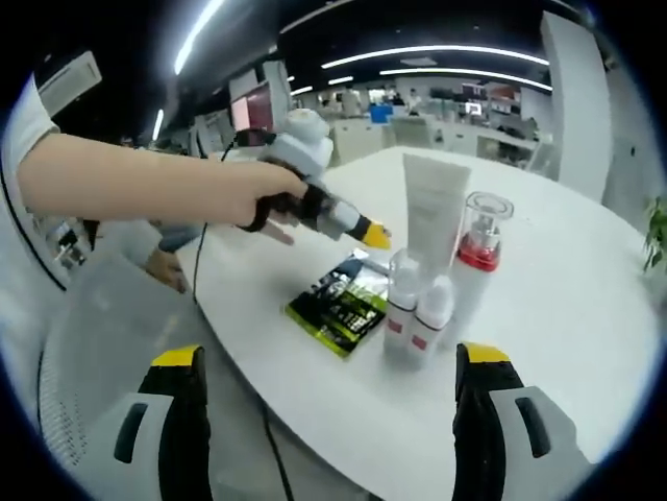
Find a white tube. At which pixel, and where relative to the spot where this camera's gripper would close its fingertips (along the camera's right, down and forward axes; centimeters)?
(433, 209), offset (7.5, -9.1, 4.2)

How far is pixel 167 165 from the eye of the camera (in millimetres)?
134

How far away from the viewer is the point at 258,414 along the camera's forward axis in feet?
0.61

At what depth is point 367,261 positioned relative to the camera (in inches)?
13.94

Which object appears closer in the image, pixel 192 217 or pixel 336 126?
pixel 192 217

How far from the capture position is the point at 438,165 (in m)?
0.15

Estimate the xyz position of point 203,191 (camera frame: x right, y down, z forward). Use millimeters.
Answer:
(-107, -50, 160)

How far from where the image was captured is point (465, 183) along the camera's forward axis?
13.9 centimetres

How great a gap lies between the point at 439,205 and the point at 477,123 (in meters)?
4.87

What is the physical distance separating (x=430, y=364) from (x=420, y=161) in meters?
0.20

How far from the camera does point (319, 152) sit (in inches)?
9.10

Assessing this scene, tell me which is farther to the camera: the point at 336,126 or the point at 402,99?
the point at 402,99

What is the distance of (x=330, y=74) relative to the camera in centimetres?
379.2

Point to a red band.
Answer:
[478, 257]

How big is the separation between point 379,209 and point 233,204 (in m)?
0.38

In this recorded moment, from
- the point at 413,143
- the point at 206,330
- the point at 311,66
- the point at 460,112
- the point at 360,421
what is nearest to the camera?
the point at 360,421

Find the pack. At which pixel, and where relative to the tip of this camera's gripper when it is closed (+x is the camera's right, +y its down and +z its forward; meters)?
(345, 303), offset (0.009, 0.014, 0.161)

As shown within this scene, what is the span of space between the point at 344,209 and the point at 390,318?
125mm

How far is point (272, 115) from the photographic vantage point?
564mm

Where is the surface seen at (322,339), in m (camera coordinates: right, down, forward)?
(-0.009, 0.106, 0.250)
